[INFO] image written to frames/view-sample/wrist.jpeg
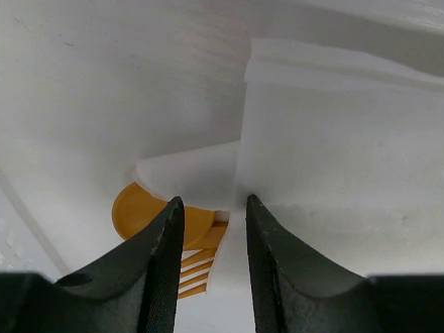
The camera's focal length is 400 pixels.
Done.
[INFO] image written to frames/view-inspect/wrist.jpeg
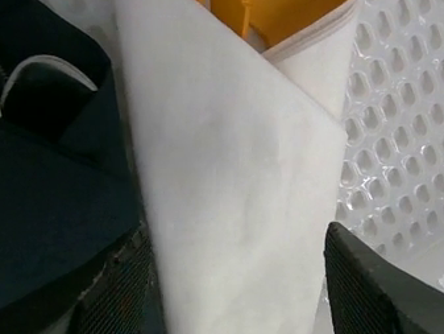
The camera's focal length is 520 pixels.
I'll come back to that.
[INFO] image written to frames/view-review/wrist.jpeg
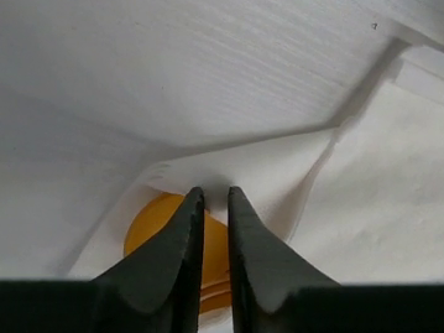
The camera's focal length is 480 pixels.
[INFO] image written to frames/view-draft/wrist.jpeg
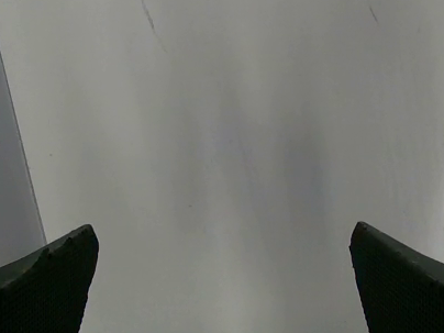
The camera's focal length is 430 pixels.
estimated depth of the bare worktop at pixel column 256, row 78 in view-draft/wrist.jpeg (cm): 23.6
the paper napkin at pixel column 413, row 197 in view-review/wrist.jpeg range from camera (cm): 17.6
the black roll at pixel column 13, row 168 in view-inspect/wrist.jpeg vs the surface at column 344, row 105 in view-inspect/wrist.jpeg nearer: black roll at pixel column 13, row 168 in view-inspect/wrist.jpeg
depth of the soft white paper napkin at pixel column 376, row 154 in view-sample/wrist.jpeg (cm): 13.2
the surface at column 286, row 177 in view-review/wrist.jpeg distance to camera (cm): 17.0
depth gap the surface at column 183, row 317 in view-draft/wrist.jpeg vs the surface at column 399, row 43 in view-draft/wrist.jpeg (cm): 7.7
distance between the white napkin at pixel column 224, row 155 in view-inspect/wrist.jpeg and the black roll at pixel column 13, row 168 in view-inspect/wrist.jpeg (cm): 6.5
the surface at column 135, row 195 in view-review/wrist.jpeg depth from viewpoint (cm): 17.0
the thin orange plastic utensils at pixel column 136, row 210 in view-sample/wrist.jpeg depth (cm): 17.4
